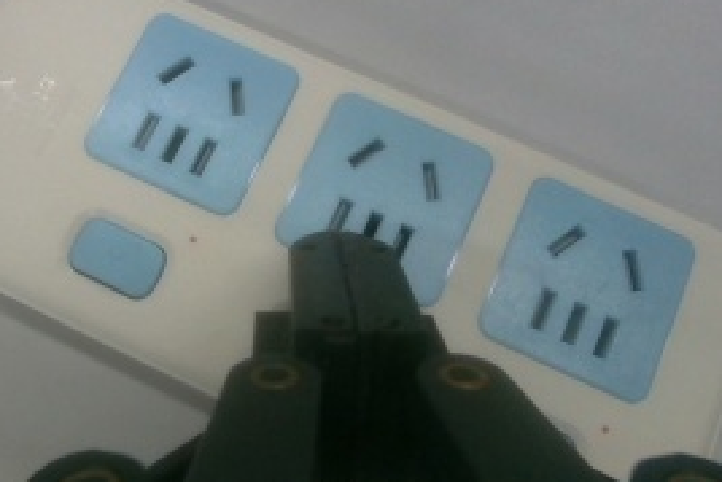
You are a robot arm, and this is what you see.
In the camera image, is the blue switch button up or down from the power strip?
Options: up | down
down
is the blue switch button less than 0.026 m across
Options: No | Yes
Yes
